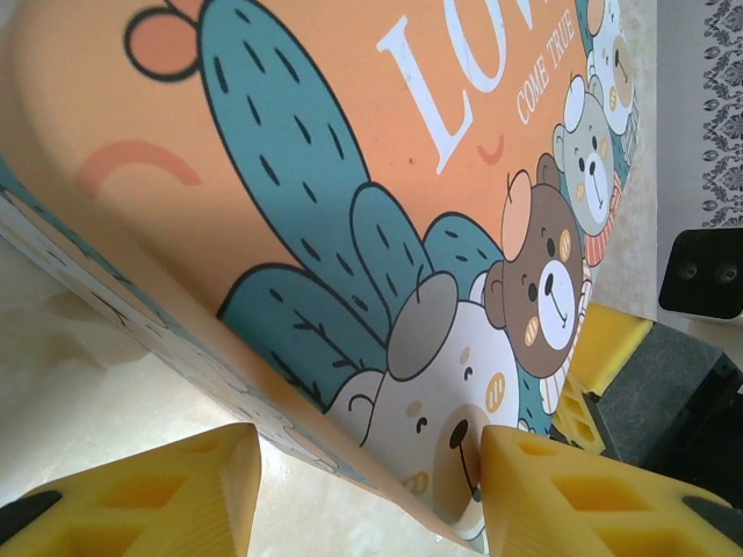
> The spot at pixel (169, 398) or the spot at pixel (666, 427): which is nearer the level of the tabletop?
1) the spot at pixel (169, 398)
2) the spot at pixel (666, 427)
1)
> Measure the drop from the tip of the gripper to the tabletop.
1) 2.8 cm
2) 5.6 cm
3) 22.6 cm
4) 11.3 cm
2)
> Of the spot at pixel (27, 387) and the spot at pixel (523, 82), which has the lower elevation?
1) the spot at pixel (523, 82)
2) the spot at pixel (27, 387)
2)
